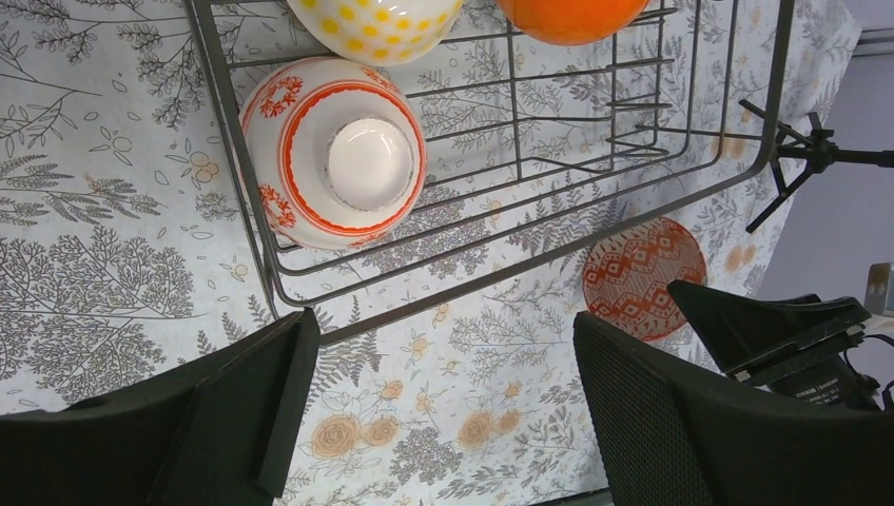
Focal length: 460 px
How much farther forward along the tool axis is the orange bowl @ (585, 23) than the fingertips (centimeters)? 20.3 centimeters or so.
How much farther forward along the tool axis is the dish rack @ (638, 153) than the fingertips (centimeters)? 29.6 centimeters or so.
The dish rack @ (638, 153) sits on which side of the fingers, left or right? The dish rack @ (638, 153)? right.
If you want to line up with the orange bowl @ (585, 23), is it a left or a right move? The answer is right.
